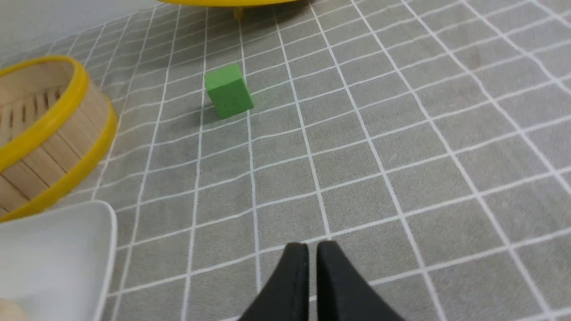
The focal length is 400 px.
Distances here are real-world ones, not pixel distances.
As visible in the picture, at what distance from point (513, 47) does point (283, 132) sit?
21.5 centimetres

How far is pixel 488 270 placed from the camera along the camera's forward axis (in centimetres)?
22.7

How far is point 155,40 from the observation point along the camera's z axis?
617 mm

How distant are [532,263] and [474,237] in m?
0.032

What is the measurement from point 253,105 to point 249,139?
0.052 m

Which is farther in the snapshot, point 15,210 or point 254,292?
point 15,210

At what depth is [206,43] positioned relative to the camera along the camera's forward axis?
552 millimetres

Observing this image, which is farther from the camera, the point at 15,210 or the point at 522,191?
the point at 15,210

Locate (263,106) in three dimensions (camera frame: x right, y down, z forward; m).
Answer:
(-0.031, -0.062, 0.403)

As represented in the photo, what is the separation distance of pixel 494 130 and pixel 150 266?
0.879 feet

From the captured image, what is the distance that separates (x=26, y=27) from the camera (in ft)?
2.464

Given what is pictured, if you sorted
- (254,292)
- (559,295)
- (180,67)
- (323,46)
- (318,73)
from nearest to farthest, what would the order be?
(559,295) → (254,292) → (318,73) → (323,46) → (180,67)

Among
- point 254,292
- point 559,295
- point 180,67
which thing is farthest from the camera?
point 180,67

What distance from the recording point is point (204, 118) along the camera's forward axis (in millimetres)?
417

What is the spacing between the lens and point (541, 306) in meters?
0.206

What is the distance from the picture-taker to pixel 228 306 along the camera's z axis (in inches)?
9.89

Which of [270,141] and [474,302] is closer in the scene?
[474,302]

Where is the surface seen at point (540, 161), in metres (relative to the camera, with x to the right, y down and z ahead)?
(0.163, -0.005, 0.268)

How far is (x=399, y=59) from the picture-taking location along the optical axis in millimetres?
393

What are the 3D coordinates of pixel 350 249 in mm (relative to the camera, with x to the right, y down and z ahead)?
(36, 52, 258)

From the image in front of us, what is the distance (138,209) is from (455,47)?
1.050ft

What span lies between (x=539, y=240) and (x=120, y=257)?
281mm

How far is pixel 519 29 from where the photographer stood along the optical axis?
37.0 cm
